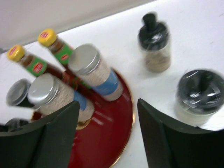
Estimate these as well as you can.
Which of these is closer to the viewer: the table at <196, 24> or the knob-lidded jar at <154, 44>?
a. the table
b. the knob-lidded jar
b.
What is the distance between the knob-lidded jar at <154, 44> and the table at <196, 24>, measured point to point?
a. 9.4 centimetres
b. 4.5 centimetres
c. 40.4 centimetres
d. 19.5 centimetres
d.
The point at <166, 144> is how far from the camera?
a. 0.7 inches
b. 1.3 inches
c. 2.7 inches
c.
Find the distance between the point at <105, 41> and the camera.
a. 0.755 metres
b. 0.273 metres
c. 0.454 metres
c.
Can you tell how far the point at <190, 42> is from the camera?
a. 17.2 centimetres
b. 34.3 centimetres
b.
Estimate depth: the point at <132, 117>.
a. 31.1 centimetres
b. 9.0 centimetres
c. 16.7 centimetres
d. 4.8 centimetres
a.
